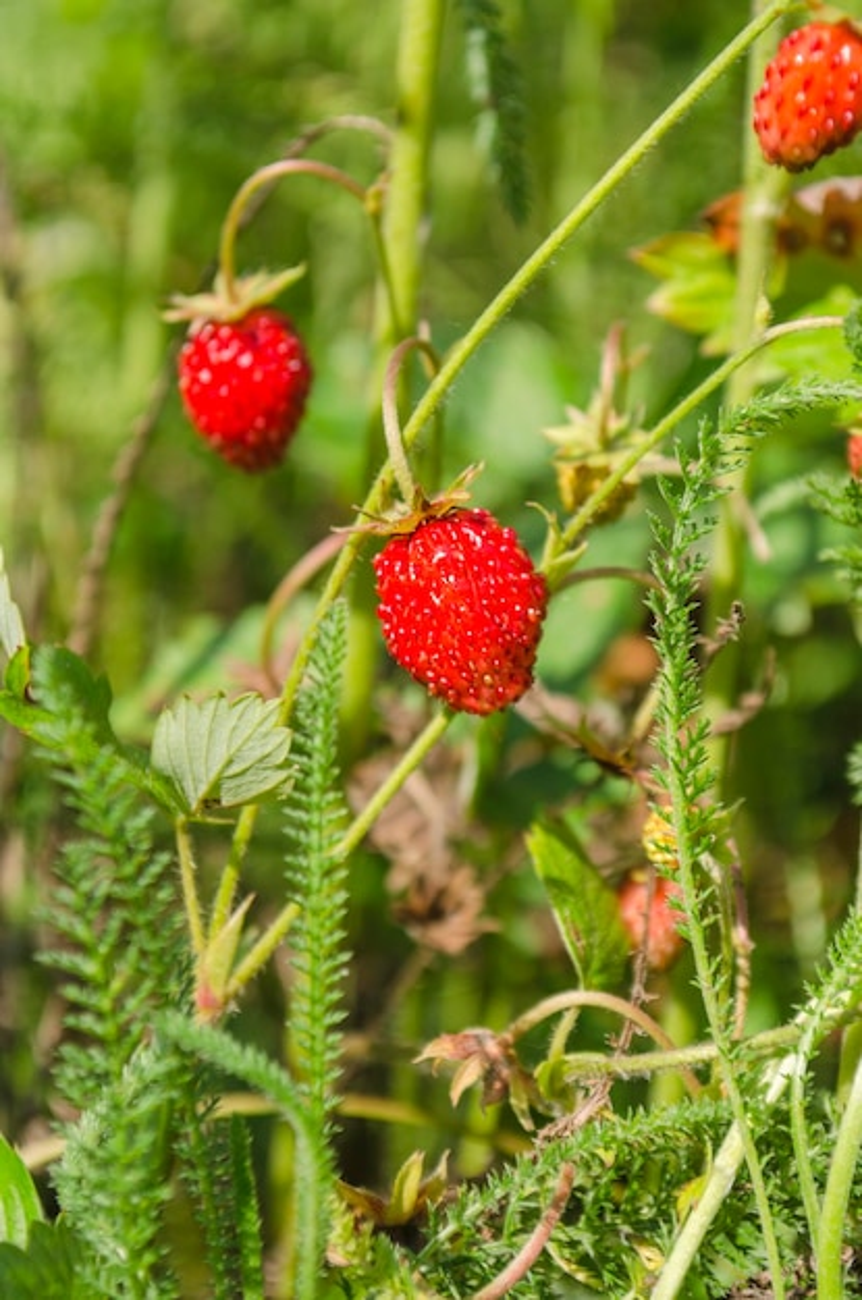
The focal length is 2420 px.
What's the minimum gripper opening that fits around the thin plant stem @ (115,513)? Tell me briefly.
That'd be about 0.002m.
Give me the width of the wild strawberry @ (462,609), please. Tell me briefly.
It's about 0.012m across.
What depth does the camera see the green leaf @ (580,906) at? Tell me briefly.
I'd estimate 0.193m.
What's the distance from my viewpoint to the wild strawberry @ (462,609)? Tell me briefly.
0.176m, roughly.
